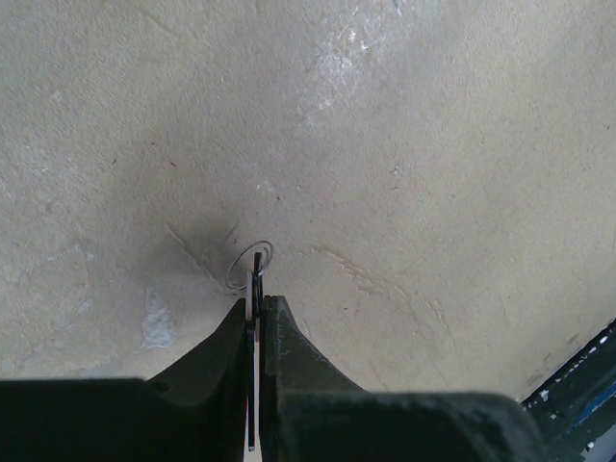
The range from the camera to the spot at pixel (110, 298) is 14.4 cm.
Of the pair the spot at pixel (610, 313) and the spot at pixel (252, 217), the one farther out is the spot at pixel (610, 313).
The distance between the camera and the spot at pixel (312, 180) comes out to 15.0 cm.
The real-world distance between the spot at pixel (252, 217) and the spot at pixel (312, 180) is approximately 2.5 cm.
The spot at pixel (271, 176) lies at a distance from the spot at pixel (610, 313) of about 25.3 cm.
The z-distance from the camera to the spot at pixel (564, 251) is 22.3 cm.
